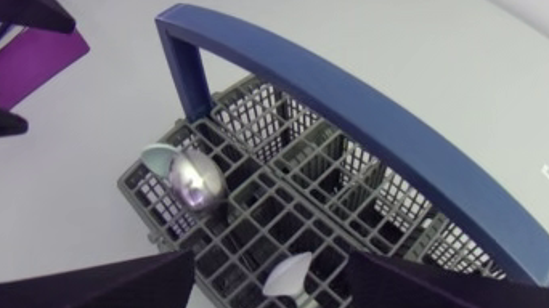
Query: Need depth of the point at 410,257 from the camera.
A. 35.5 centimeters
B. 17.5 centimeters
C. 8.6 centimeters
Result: B
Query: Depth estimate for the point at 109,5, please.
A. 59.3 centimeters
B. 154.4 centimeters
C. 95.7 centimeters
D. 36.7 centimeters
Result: A
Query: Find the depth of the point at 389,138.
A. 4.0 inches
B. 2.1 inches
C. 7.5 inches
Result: A
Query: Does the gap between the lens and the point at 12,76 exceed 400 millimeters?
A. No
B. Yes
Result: B
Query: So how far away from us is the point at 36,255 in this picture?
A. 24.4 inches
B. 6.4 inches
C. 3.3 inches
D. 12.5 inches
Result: D
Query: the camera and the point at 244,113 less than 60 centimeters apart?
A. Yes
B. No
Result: A
